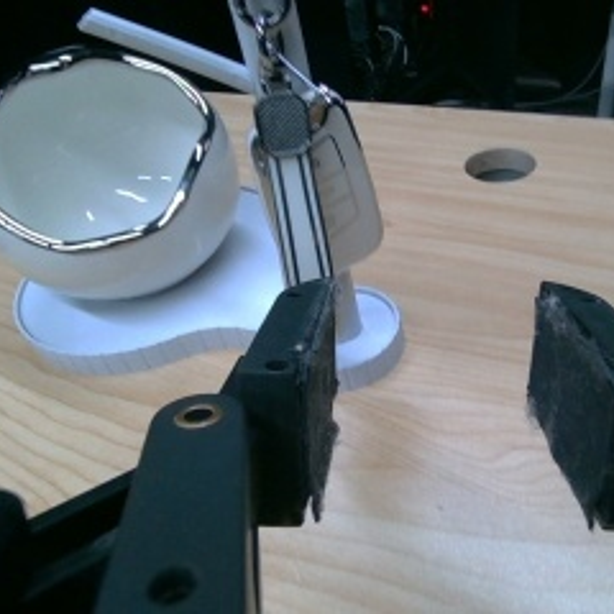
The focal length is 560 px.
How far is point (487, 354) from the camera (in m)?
0.265
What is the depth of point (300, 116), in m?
0.171
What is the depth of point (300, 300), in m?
0.099
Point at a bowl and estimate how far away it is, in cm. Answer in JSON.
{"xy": [98, 165], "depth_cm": 32.5}
